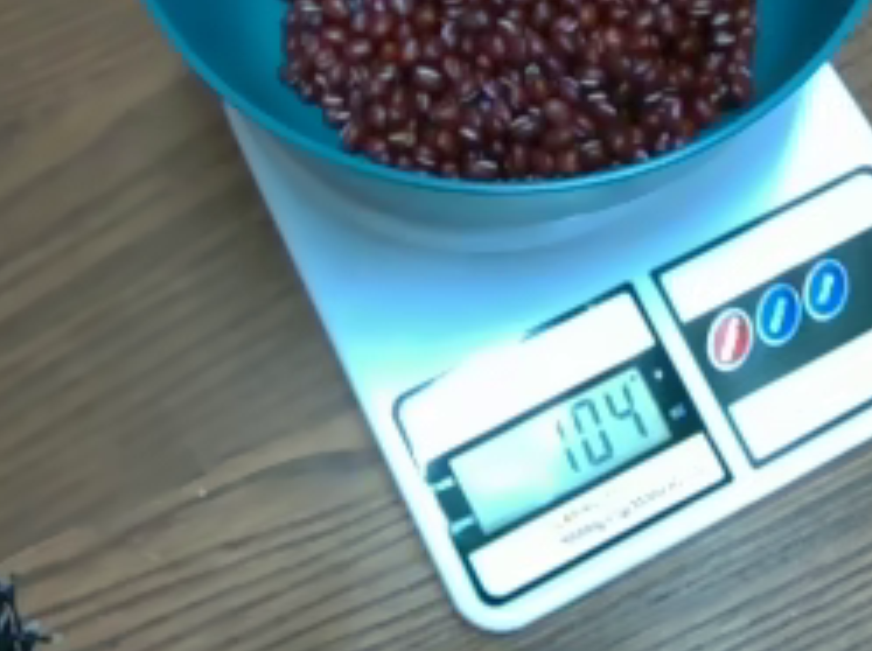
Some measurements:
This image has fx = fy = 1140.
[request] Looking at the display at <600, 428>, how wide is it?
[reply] 2.2cm.
